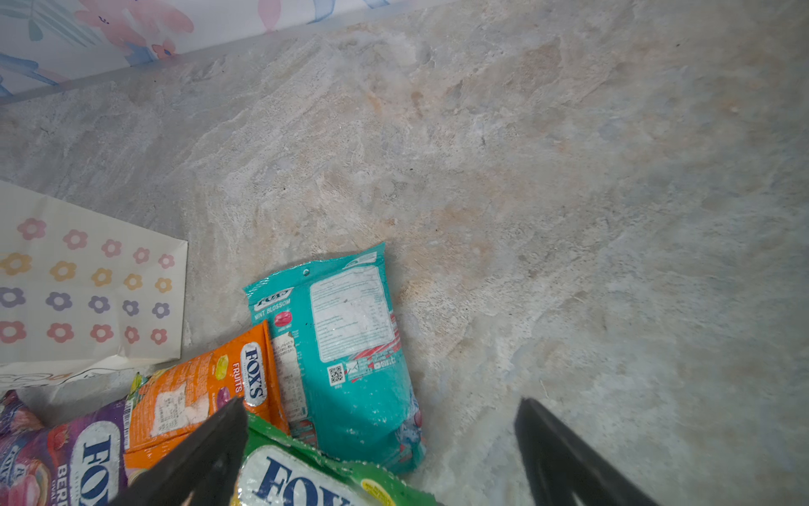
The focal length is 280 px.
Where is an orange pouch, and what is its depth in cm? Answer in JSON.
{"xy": [183, 392], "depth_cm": 22.1}
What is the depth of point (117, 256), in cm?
24.6
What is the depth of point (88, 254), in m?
0.229
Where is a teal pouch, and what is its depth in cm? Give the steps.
Location: (324, 304)
Edge pixels: (280, 386), (403, 355)
Size in the image = √((403 − 280)² + (386 − 355)²) = 127 px
True size ≈ 9.8 cm
Depth = focal length × true size ÷ size in the image = 280 × 9.8 ÷ 127 = 21.6 cm
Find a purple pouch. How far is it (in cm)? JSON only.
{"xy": [60, 464], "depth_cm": 23.9}
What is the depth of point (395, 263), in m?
0.249
